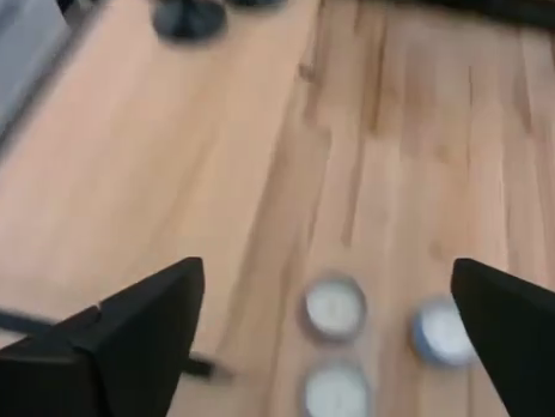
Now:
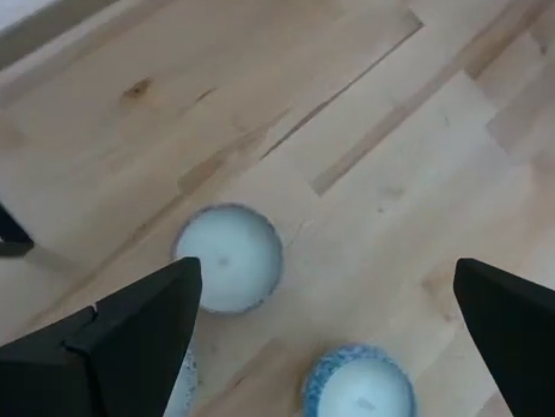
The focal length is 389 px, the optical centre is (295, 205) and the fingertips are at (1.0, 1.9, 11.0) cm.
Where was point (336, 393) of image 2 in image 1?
[432, 333]
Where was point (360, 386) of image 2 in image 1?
[440, 323]
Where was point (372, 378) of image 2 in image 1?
[443, 317]
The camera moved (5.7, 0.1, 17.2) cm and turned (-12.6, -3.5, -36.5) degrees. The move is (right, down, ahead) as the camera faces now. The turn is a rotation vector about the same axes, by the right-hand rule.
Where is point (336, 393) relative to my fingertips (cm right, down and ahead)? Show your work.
Same point in image 1: (432, 333)
Lens distortion: small
Without the rotation = (432, 333) rotated by (12.6, 3.5, 36.5) degrees = (374, 309)
Parallax in y = 309 - 393 = -84 px
Pixels from centre = 309 - 205 = 104 px
Depth = (focal length · move down - pixels from centre · move ahead) / parallax = (389 · 0.1 - 104 · 17.2) / (-84) = (38.9 - 1788.8) / (-84) = -1749.9 / (-84) = 20.8 cm
Right of the camera = (x - centre x) · depth / focal length = (336 - 295) · 20.8 / 389 = 2.2 cm
Down from the camera = (y - centre y) · depth / focal length = (393 - 205) · 20.8 / 389 = 10.1 cm
From the fingertips = (right, down, depth) - fingertips = (2.2, 10.1, 20.8) - (1.0, 1.9, 11.0) = (1.2, 8.2, 9.8) cm
If I closed now, would that point be between the fingertips? no
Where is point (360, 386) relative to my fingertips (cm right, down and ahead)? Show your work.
Same point in image 1: (440, 323)
Lens distortion: small
Without the rotation = (440, 323) rotated by (12.6, 3.5, 36.5) degrees = (387, 307)
Parallax in y = 307 - 386 = -79 px
Pixels from centre = 307 - 205 = 102 px
Depth = (focal length · move down - pixels from centre · move ahead) / parallax = (389 · 0.1 - 102 · 17.2) / (-79) = (38.9 - 1754.4) / (-79) = -1715.5 / (-79) = 21.7 cm
Right of the camera = (x - centre x) · depth / focal length = (360 - 295) · 21.7 / 389 = 3.6 cm
Down from the camera = (y - centre y) · depth / focal length = (386 - 205) · 21.7 / 389 = 10.1 cm
From the fingertips = (right, down, depth) - fingertips = (3.6, 10.1, 21.7) - (1.0, 1.9, 11.0) = (2.6, 8.2, 10.7) cm
If I closed now, would that point be between the fingertips? no
